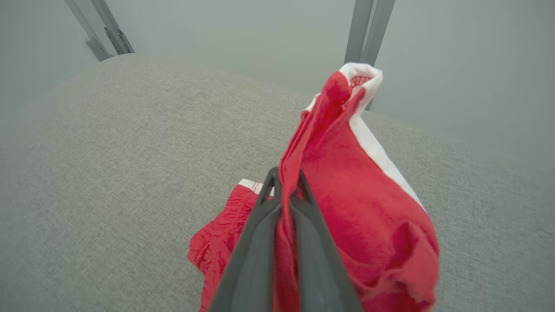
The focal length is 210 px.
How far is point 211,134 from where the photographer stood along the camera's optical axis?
0.288m

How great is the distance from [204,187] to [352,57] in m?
0.499

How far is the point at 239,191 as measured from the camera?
7.78 inches

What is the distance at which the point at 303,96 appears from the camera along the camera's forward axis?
14.03 inches

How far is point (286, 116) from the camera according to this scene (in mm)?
309

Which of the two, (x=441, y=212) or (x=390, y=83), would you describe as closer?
(x=441, y=212)

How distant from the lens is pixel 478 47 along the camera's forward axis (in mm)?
397

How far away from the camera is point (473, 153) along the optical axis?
0.270 meters

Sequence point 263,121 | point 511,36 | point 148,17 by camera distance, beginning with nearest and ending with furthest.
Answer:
point 263,121
point 511,36
point 148,17

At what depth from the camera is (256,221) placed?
71 mm

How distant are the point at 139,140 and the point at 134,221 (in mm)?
118

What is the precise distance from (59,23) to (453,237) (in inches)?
50.45

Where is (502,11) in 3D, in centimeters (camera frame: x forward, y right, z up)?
(34.3, 39.1, 24.9)

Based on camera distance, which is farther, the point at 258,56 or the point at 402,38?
the point at 258,56

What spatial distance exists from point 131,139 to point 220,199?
0.546 ft

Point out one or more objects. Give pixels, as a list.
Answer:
- cloth (360, 186)

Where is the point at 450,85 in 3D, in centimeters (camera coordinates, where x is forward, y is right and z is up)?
(47.0, 39.0, 15.7)

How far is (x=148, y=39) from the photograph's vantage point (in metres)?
0.883
